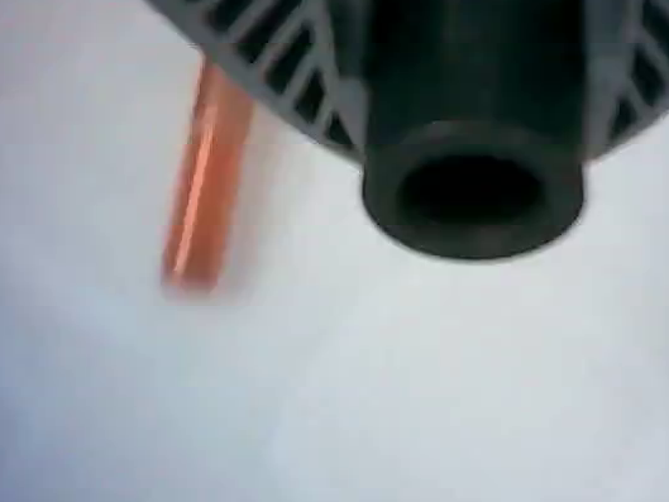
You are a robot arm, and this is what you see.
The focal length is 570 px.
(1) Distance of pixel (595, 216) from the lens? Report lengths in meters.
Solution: 0.220
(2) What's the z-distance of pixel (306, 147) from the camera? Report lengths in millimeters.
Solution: 230
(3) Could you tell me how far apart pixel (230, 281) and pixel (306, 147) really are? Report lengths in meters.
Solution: 0.069
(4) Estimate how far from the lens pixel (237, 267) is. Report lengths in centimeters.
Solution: 25.1
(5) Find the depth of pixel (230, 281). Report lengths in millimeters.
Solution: 254
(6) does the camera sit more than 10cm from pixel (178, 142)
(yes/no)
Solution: yes
